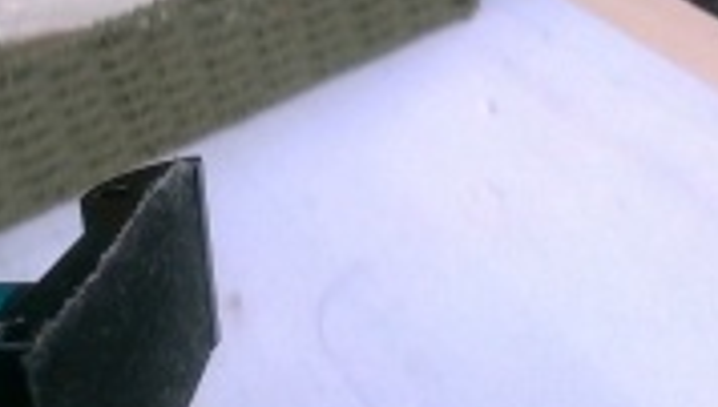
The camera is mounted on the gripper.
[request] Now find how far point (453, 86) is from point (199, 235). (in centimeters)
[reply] They're about 33.7 centimeters apart.
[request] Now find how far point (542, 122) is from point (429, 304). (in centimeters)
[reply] They're about 11.8 centimeters apart.
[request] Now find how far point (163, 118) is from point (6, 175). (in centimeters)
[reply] They're about 6.9 centimeters apart.
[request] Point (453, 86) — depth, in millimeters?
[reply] Estimated at 429 millimeters.
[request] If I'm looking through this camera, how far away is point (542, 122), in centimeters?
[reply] 40.7 centimeters or so.
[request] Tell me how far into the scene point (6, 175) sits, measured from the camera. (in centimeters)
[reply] It's roughly 37.0 centimeters from the lens.
